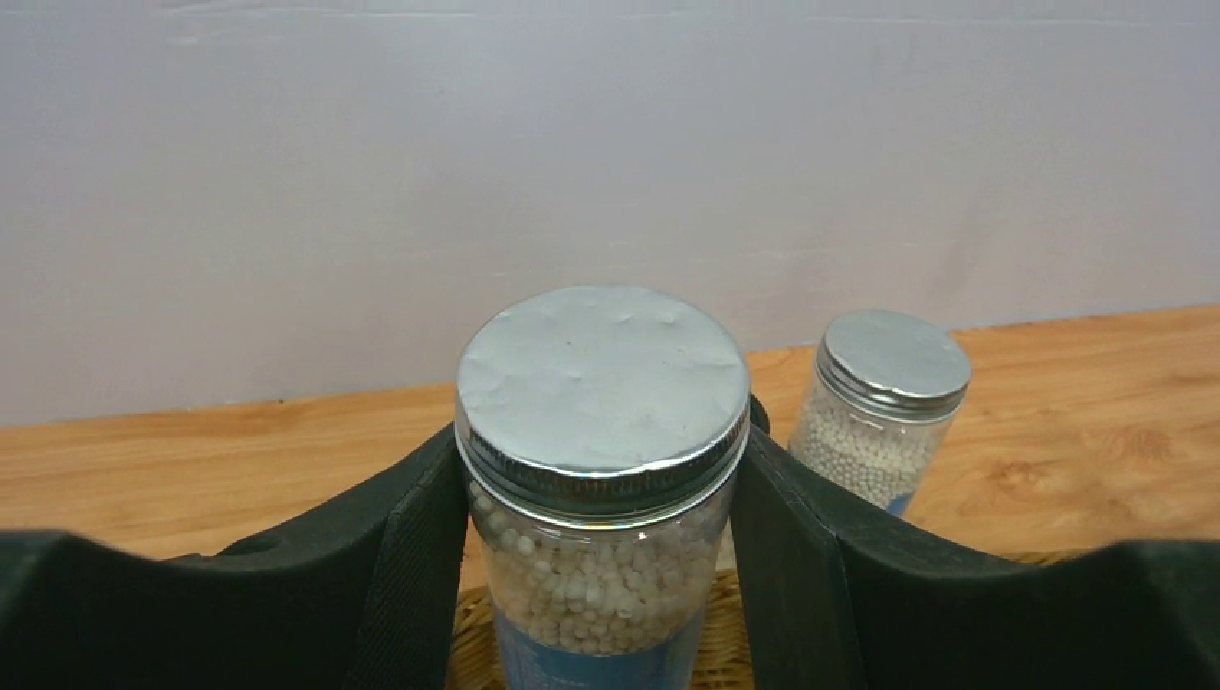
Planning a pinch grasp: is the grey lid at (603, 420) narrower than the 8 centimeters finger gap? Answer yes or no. Yes.
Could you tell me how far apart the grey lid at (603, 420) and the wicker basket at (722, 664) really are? Straight line: 22 centimeters.
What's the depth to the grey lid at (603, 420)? The depth is 11 centimeters.
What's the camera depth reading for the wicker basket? 28 centimeters.
